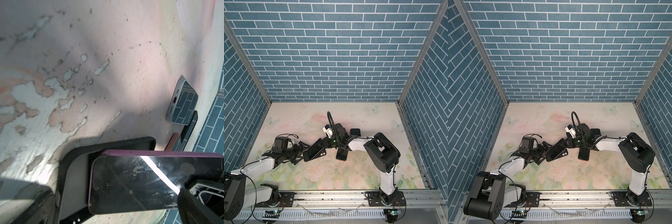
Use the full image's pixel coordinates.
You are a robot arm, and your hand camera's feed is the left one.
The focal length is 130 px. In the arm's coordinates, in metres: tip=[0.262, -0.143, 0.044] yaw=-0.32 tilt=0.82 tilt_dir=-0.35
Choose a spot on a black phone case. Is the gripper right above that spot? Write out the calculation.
Black phone case: at (74, 170)
Spot straight below the gripper: (87, 170)
Offset right in the image ≈ -0.011 m
Offset up in the image ≈ 0.007 m
Image right, in the arm's axes = (cos(yaw), sin(yaw)) = (cos(-0.32), sin(-0.32)) = (0.949, -0.315)
Image up, in the arm's axes = (-sin(yaw), cos(yaw)) = (0.315, 0.949)
Move = offset right × image right + offset up × image up = -0.011 × (0.949, -0.315) + 0.007 × (0.315, 0.949) = (-0.008, 0.010) m
Goal = tip + move = (0.262, -0.143) + (-0.008, 0.010) = (0.254, -0.133) m
Length of the move = √((-0.008)² + 0.010²) = 0.013 m
Lined up (within 0.02 m)? 0.013 < 0.02, so yes
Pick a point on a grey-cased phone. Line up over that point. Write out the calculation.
Grey-cased phone: at (183, 102)
Spot straight below the gripper: (87, 170)
Offset right in the image ≈ 0.210 m
Offset up in the image ≈ 0.008 m
Image right, in the arm's axes = (cos(yaw), sin(yaw)) = (cos(-0.32), sin(-0.32)) = (0.949, -0.315)
Image up, in the arm's axes = (-sin(yaw), cos(yaw)) = (0.315, 0.949)
Move = offset right × image right + offset up × image up = 0.210 × (0.949, -0.315) + 0.008 × (0.315, 0.949) = (0.202, -0.059) m
Goal = tip + move = (0.262, -0.143) + (0.202, -0.059) = (0.464, -0.202) m
Length of the move = √(0.202² + (-0.059)²) = 0.210 m
Lined up to begin with (within 0.02 m)? 0.210 ≥ 0.02, so no
